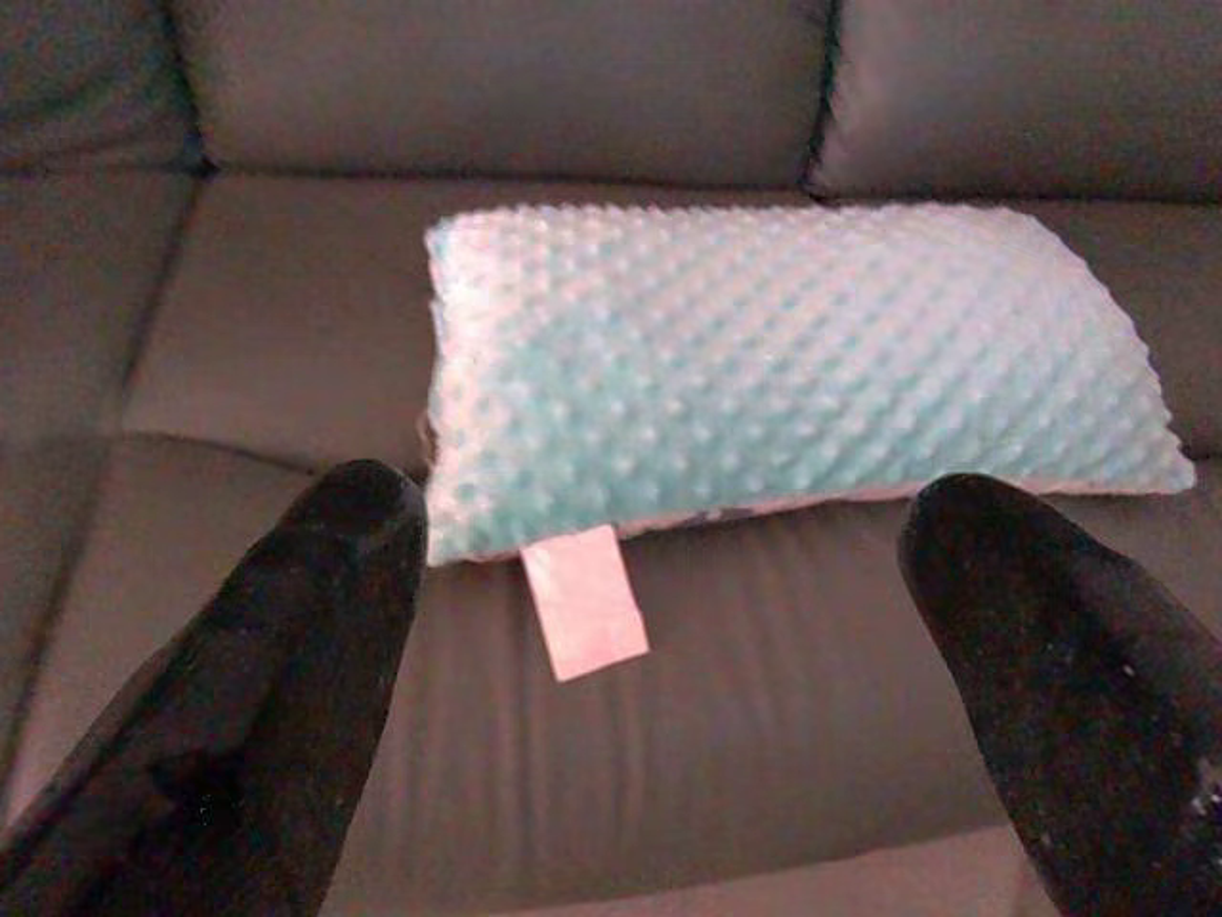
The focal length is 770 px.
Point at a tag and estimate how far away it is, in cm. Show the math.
Location: (587, 610)
Endpoints: (566, 536), (604, 666)
Span in pixels = sqrt((604 - 566)^2 + (666 - 536)^2) = 135 px
Real span: about 6.6 cm
Depth = focal length * real span / span in pixels = 770 * 6.6 / 135 = 37.6 cm
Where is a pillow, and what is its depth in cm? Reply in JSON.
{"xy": [652, 367], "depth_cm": 38.9}
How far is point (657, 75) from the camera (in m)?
0.628
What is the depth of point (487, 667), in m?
0.371
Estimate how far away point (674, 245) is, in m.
0.442
